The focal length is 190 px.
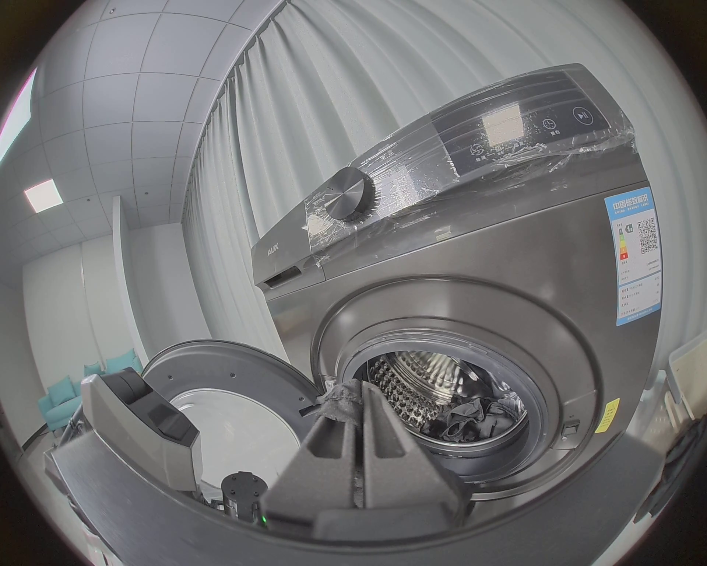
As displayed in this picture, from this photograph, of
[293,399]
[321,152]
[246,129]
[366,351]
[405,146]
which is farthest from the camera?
[246,129]

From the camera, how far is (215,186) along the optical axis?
1.434 meters

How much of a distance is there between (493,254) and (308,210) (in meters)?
0.230

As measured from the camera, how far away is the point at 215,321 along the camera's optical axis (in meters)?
2.470

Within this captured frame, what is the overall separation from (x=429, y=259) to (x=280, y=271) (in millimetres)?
238

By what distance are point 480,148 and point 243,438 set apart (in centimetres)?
52.2

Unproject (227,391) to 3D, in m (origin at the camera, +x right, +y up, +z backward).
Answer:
(-0.227, -0.195, -0.273)

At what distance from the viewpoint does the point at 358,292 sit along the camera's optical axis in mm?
242

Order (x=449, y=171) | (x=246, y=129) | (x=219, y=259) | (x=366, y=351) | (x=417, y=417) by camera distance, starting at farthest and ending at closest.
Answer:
(x=219, y=259), (x=246, y=129), (x=417, y=417), (x=366, y=351), (x=449, y=171)

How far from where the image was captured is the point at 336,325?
0.290 metres

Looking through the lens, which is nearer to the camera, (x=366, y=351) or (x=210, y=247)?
(x=366, y=351)

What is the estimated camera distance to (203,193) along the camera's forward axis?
1.740 meters

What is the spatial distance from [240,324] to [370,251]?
6.412 feet

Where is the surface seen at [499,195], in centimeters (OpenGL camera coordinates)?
(11.7, 7.1, -12.3)

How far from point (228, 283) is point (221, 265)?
21.6 centimetres

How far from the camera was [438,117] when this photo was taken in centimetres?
13.5

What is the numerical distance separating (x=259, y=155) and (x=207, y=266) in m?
1.822

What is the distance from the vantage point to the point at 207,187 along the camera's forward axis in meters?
1.620

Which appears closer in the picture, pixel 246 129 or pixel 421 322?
pixel 421 322

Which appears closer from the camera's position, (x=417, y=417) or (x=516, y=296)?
(x=516, y=296)

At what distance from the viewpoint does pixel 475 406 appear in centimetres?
33.0

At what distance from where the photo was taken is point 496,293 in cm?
14.9

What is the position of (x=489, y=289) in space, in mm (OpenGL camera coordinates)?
(123, -6, -152)
